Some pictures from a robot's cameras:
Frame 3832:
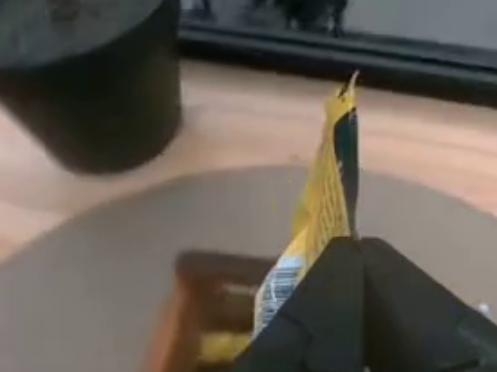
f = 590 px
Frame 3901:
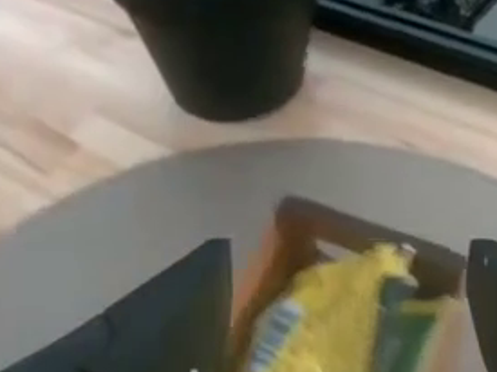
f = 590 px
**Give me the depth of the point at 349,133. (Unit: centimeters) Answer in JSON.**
{"estimate_cm": 32.4}

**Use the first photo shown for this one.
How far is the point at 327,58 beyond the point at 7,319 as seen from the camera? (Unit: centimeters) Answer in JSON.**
{"estimate_cm": 6.1}

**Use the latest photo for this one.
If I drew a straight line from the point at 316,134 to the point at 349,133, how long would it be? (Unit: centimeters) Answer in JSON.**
{"estimate_cm": 1.8}

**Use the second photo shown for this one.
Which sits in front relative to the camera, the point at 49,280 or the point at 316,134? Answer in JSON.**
{"estimate": "point at 49,280"}

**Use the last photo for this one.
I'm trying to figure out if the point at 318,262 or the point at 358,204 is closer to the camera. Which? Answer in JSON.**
{"estimate": "point at 318,262"}

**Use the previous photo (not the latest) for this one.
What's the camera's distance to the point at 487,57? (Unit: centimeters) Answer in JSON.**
{"estimate_cm": 34.6}

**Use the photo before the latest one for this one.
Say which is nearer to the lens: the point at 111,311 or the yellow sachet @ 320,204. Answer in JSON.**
{"estimate": "yellow sachet @ 320,204"}

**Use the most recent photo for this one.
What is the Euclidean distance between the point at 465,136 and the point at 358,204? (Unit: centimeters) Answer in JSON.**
{"estimate_cm": 7.8}

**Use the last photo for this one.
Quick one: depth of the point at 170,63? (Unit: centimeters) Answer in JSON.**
{"estimate_cm": 30.4}

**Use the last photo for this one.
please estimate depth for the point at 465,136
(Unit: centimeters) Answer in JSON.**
{"estimate_cm": 31.4}

